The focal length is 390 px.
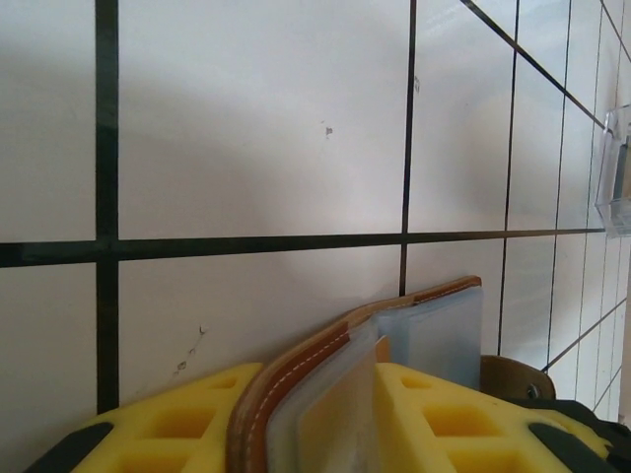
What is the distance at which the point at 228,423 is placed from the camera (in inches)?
2.54

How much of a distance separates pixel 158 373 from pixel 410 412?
0.166ft

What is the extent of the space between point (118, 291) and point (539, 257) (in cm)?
26.2

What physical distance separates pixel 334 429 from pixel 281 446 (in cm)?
1.8

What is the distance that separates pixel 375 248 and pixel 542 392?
0.359 feet

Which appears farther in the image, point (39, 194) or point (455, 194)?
point (455, 194)

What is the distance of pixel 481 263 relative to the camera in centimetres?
19.1

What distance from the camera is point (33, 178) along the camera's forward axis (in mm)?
63

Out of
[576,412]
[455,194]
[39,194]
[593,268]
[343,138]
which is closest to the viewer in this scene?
[39,194]

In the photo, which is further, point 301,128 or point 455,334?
point 455,334

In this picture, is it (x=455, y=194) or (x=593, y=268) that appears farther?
(x=593, y=268)

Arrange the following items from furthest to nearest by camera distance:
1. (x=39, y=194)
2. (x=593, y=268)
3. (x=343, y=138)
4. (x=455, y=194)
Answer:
(x=593, y=268) > (x=455, y=194) > (x=343, y=138) > (x=39, y=194)

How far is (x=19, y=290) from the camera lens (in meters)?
0.06

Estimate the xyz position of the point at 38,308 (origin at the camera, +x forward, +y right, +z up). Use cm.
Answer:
(6.5, -4.6, -1.2)

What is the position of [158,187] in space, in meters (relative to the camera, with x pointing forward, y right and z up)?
(0.078, -0.031, 0.010)

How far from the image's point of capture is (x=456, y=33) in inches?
6.28

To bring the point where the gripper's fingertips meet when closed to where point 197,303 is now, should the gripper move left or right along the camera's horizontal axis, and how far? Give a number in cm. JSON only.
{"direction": "left", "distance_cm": 2.7}

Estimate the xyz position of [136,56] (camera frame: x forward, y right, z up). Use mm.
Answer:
(73, -34, 35)

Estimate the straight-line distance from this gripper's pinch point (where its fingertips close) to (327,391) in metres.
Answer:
0.004

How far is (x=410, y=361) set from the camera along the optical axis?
0.421 feet

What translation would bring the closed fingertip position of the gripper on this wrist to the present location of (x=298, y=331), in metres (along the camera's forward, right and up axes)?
(0.013, -0.006, 0.009)

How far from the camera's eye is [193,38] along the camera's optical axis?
0.08m

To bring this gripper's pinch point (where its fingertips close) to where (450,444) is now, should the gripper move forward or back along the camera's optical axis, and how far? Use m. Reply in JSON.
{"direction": "back", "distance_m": 0.035}

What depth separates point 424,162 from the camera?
147 millimetres

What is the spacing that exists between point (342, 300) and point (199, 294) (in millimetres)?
48

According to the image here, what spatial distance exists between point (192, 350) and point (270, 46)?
7.4 cm

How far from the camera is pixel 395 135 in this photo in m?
0.13
